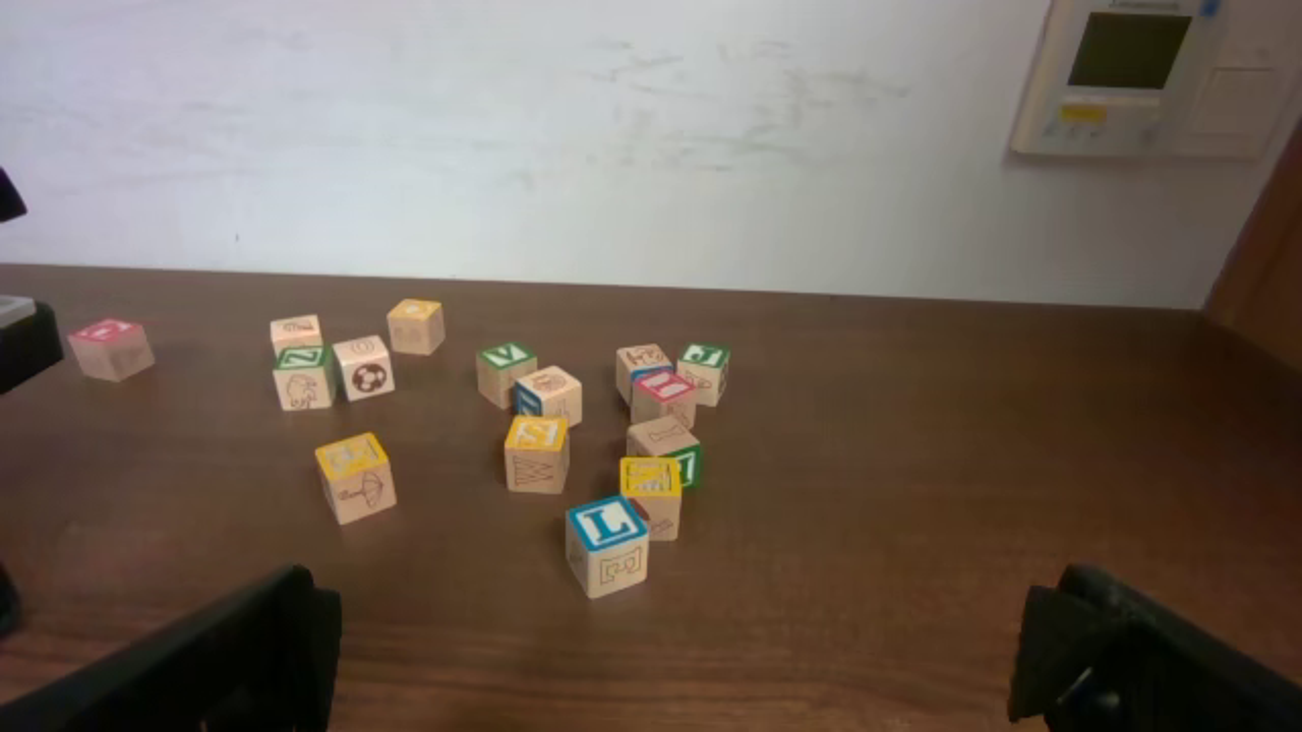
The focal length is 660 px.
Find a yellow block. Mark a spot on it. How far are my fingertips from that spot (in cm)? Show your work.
Where the fingertips would meet: at (643, 606), depth ~ 9.5 cm
Yellow block: at (647, 474), depth ~ 33.8 cm
Forward = object depth - fingertip depth = 33.8 - 9.5 = 24.3 cm
Right of the fingertips ~ 0.2 cm
Down from the fingertips ~ 2.2 cm
Straight-line distance = sqrt(forward**2 + right**2 + down**2) = sqrt(24.3**2 + 0.2**2 + 2.2**2) = 24.4 cm
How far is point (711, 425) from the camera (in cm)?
43.3
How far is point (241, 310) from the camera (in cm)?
54.7
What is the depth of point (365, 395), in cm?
44.1
